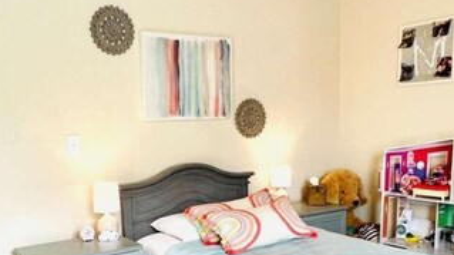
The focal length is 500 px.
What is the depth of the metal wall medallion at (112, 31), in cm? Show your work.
Endpoints: (112, 4), (112, 57)
Physical size ~ 33.6 cm
Apparent size = 57 - 4 = 53 px
Depth = focal length * physical size / apparent size = 500 * 33.6 / 53 = 317.0 cm
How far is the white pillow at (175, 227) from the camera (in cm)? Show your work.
Endpoints: (154, 220), (198, 239)
Physical size ~ 31.1 cm
Apparent size = sqrt((198 - 154)**2 + (239 - 220)**2) = 48 px
Depth = focal length * physical size / apparent size = 500 * 31.1 / 48 = 324.0 cm
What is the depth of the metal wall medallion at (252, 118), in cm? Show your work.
Endpoints: (250, 98), (250, 139)
Physical size ~ 32.3 cm
Apparent size = 139 - 98 = 41 px
Depth = focal length * physical size / apparent size = 500 * 32.3 / 41 = 393.9 cm
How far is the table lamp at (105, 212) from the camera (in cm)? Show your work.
Endpoints: (105, 181), (108, 242)
Physical size ~ 37.8 cm
Apparent size = sqrt((108 - 105)**2 + (242 - 181)**2) = 61 px
Depth = focal length * physical size / apparent size = 500 * 37.8 / 61 = 309.8 cm
